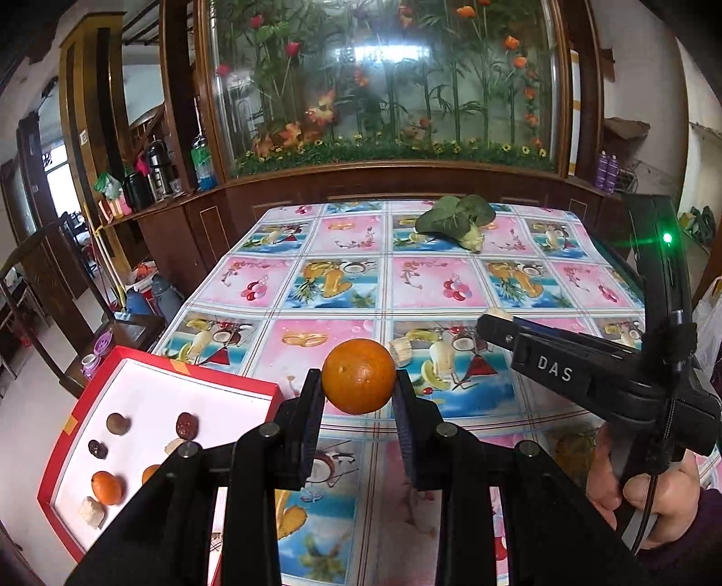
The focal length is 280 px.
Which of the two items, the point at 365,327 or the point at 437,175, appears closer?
the point at 365,327

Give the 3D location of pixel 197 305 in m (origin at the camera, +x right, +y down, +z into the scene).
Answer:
(-0.239, 0.001, 0.367)

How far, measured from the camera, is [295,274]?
0.426 metres

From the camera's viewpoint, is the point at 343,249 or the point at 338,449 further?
the point at 343,249

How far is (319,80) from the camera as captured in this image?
38.02 inches

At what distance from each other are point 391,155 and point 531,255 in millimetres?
994

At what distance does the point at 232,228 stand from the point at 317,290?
1271mm

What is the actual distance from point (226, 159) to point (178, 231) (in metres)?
0.466

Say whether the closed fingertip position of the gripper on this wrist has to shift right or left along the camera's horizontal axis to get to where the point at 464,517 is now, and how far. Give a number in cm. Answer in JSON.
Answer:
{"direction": "right", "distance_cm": 2.4}

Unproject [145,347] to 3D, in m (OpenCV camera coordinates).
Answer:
(-0.711, 0.143, 0.723)

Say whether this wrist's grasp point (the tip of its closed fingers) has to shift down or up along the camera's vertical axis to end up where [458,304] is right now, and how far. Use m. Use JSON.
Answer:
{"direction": "up", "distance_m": 0.035}

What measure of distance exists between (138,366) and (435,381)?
35.8 cm

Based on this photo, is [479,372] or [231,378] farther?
[479,372]

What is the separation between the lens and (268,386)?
0.222m

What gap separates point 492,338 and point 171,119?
1.702 meters

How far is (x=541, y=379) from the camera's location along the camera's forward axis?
9.9 centimetres

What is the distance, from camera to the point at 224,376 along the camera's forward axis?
23.2cm

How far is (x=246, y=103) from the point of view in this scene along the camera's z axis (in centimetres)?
104.2

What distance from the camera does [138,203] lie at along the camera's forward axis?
1165 millimetres

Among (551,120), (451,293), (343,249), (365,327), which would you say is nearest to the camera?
(365,327)

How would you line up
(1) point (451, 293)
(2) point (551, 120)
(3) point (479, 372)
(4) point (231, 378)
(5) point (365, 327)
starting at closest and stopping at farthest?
(4) point (231, 378)
(3) point (479, 372)
(5) point (365, 327)
(1) point (451, 293)
(2) point (551, 120)

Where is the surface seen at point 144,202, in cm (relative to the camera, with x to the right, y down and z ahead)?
(-126.5, -60.7, 119.9)

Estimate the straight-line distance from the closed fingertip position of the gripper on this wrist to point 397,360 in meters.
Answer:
0.141

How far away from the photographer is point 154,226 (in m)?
1.233

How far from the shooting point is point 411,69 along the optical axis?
0.921 m

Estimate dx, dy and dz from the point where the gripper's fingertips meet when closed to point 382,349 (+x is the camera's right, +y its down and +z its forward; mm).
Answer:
(10, -16, -15)

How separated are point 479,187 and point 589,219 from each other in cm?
65.9
